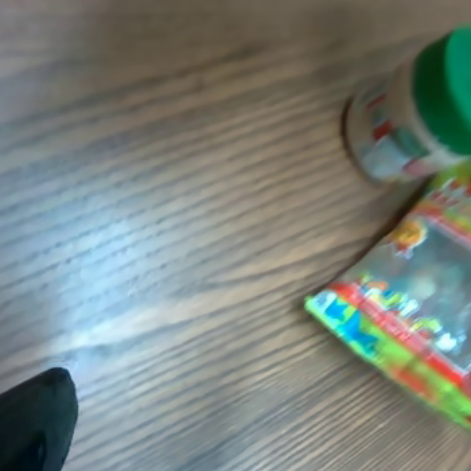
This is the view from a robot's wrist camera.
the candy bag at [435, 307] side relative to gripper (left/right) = right
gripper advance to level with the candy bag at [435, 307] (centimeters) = 12.3
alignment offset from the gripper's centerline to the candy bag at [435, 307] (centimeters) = 7.3 to the right, 6.3 down
